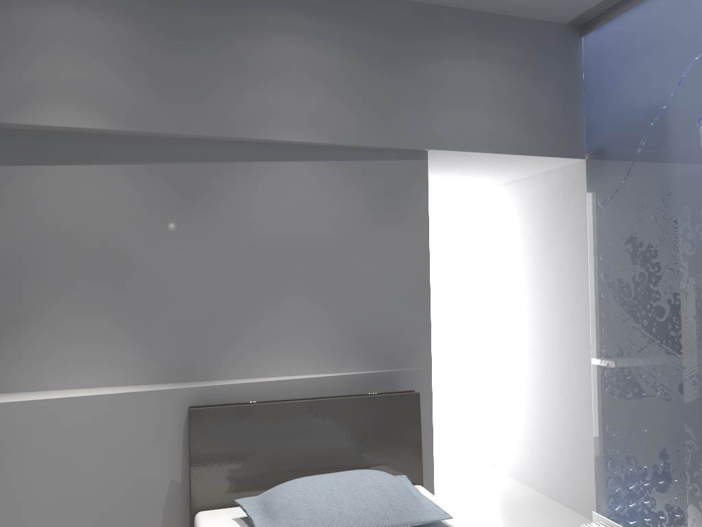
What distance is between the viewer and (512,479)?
4.09 m

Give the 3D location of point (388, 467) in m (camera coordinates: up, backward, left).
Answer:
(-0.92, -2.73, -0.17)

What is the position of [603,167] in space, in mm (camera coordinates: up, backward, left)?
(510, -3219, -1338)

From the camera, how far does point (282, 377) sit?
2834 mm

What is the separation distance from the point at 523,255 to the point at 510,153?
0.97 m

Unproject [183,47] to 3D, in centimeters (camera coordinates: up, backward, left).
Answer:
(96, -269, 74)

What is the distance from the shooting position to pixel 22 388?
8.28ft

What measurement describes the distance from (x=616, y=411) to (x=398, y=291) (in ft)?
4.25

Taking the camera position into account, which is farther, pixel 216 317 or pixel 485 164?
pixel 485 164

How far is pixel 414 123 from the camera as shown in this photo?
10.0 ft

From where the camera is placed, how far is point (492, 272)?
4.36 metres

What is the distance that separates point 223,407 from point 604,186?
2230 mm

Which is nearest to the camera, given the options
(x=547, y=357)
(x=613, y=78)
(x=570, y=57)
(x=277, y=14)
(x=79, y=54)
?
(x=79, y=54)

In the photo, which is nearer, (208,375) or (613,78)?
(208,375)

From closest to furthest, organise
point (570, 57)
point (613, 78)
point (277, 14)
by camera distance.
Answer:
point (277, 14), point (613, 78), point (570, 57)

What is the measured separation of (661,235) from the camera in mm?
2847

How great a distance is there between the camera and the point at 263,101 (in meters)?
2.80

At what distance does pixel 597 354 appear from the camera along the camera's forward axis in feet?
10.7

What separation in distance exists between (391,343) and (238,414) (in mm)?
842

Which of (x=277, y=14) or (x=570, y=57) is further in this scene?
(x=570, y=57)

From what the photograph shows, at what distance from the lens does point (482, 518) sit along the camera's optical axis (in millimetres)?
3418

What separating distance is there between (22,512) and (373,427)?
1.43 metres

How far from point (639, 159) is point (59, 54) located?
2686mm
